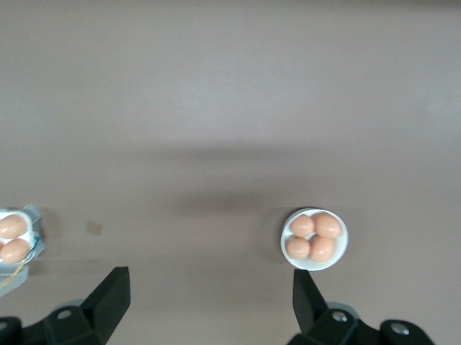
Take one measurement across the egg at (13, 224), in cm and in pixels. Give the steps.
Real span ~ 4.0 cm
Endpoints: (13, 214), (13, 238)
Span in the image = 238 - 214 = 24 px
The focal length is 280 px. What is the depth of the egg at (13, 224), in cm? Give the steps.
Distance = focal length * real span / span in the image = 280 * 4.0 / 24 = 46.7 cm
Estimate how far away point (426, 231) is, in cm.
55.8
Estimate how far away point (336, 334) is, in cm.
9.5
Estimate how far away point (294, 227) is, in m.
0.498
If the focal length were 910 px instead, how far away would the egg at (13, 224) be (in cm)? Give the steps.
Distance = focal length * real span / span in the image = 910 * 4.0 / 24 = 151.7 cm
